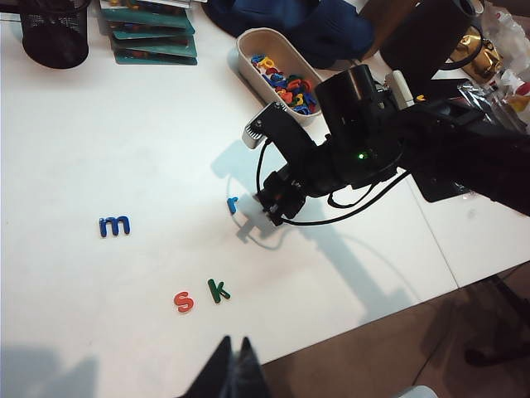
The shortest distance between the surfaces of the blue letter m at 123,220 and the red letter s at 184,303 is 9.9 cm.
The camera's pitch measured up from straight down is 34°.
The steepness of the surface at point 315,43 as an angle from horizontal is 83°.
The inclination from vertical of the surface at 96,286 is 90°.
